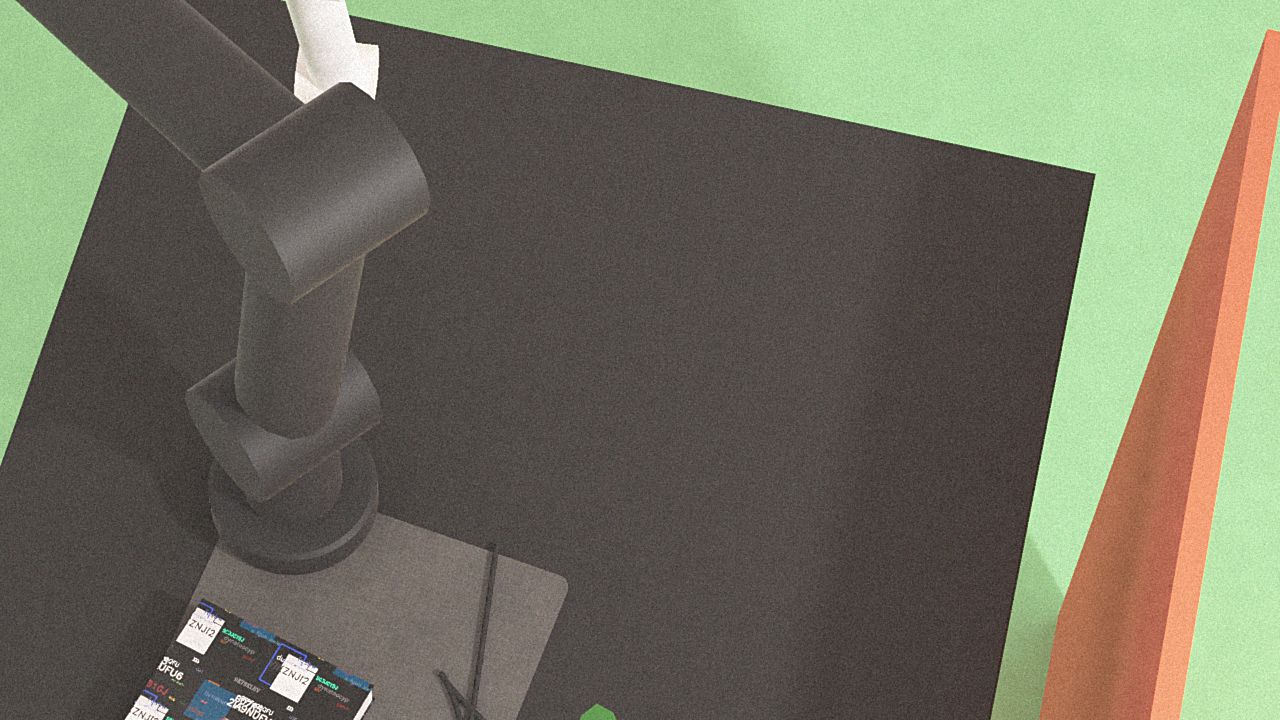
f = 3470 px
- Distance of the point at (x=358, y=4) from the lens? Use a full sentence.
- The point at (x=358, y=4) appears at a camera distance of 404 cm.
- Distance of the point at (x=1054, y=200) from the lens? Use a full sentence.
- The point at (x=1054, y=200) appears at a camera distance of 291 cm.
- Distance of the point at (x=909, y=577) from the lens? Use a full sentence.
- The point at (x=909, y=577) appears at a camera distance of 274 cm.
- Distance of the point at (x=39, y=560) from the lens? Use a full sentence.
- The point at (x=39, y=560) appears at a camera distance of 272 cm.
